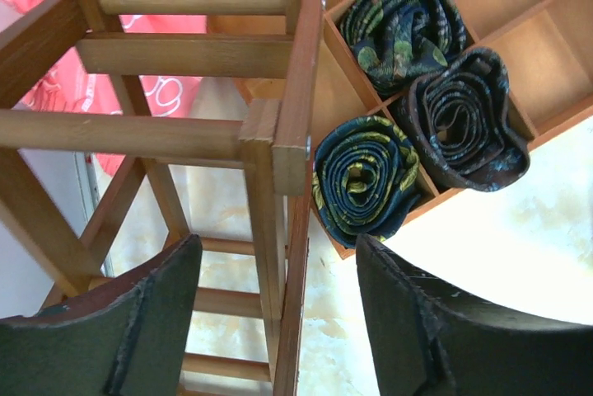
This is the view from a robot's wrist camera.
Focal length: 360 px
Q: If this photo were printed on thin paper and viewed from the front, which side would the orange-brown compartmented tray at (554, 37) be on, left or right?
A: right
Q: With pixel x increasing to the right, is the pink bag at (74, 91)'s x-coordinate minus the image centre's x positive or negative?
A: negative
